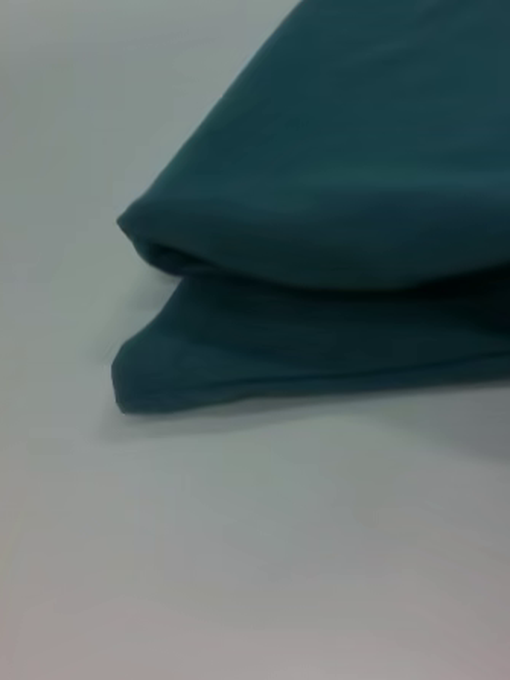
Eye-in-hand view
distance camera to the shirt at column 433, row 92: 0.28 m
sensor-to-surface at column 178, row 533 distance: 0.23 m
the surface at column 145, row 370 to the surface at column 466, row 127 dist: 0.12 m
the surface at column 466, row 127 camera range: 0.26 m
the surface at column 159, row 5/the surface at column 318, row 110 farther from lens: the surface at column 159, row 5
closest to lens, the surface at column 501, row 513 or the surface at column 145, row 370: the surface at column 501, row 513
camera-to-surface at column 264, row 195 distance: 0.27 m
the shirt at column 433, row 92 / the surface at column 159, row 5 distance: 0.30 m
